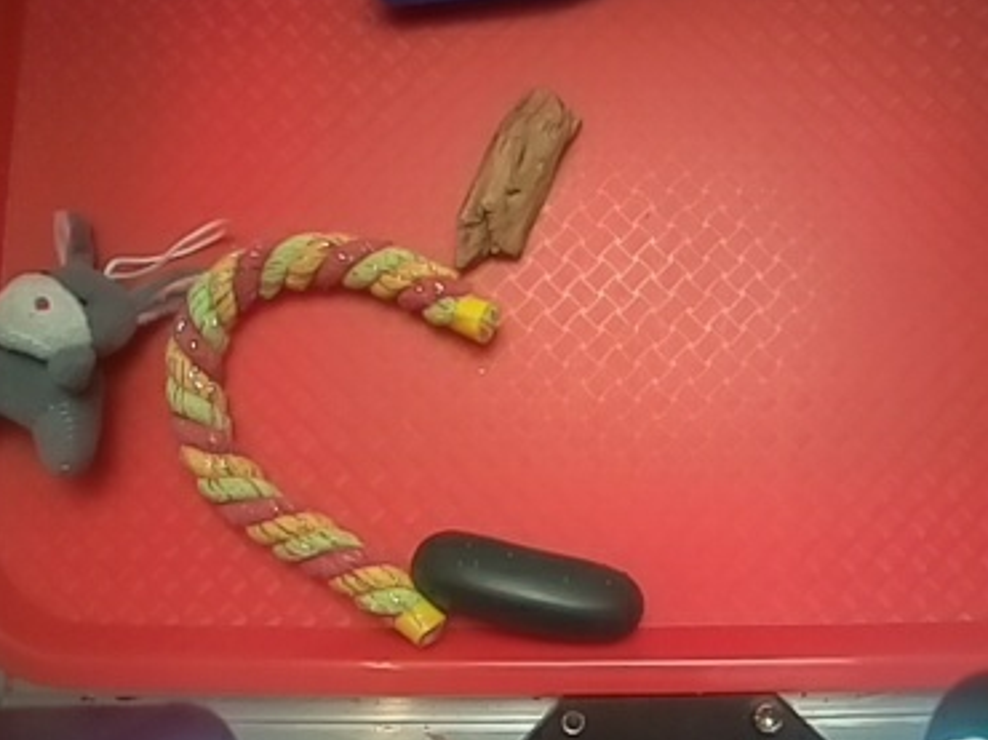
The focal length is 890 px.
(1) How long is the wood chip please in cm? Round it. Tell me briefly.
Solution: Probably 6 cm.
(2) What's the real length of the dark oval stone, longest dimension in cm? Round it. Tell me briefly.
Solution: About 7 cm.
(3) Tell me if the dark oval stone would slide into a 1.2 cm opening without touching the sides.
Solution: No.
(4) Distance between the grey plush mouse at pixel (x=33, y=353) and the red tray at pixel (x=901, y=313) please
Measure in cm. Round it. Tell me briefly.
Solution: roughly 28 cm
